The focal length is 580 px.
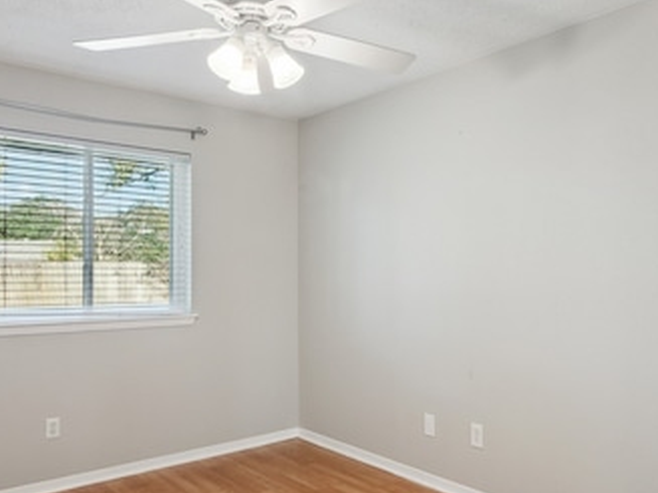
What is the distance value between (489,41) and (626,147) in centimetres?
92

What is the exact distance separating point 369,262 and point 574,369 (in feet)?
5.34

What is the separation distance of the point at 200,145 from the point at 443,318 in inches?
80.7

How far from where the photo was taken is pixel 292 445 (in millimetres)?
4279

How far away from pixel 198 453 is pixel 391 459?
132 cm

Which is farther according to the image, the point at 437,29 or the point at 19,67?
the point at 19,67

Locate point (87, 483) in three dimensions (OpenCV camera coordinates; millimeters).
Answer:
(-1408, 1414, 3611)

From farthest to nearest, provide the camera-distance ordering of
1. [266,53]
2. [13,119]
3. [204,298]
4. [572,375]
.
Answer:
[204,298]
[13,119]
[572,375]
[266,53]

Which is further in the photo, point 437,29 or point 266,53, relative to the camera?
point 437,29

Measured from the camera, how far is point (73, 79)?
3.70m

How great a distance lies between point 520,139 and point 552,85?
0.31 m

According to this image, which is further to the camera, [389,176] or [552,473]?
[389,176]

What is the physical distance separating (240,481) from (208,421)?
66 cm

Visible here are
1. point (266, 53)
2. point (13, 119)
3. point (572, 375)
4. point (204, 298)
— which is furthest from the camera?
point (204, 298)

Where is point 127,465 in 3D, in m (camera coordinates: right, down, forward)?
(-1.23, 1.38, 3.78)

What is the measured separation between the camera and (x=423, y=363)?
11.5 feet

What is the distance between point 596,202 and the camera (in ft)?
8.49

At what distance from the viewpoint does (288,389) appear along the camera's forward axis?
14.8 ft

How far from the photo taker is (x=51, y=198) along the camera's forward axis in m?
3.65

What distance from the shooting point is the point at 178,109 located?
13.4 feet

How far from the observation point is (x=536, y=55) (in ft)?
9.48

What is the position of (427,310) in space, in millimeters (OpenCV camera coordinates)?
(610, 394, 3484)

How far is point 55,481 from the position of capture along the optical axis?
354 centimetres
